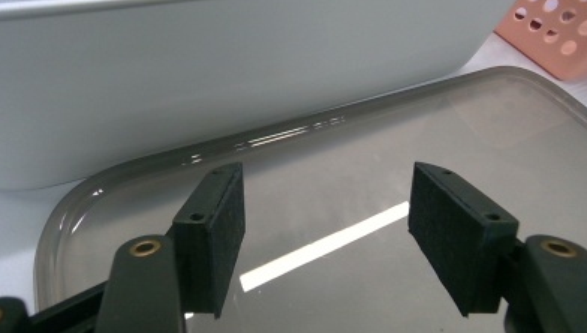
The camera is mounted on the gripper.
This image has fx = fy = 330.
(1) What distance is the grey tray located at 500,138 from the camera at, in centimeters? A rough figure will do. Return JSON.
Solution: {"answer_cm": 19}
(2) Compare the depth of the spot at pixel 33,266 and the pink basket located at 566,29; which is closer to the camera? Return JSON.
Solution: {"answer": "spot at pixel 33,266"}
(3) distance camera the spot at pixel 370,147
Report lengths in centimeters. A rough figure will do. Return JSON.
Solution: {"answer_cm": 17}
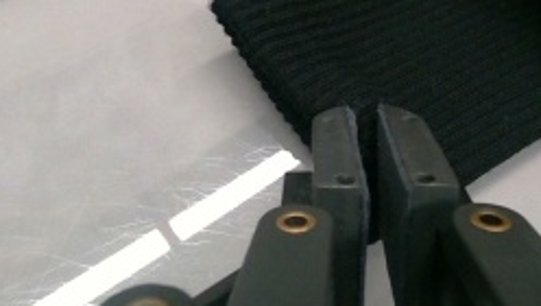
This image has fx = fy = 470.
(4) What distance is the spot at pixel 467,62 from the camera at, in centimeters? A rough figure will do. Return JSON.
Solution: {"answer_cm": 12}
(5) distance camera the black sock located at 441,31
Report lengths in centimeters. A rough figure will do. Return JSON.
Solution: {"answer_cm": 12}
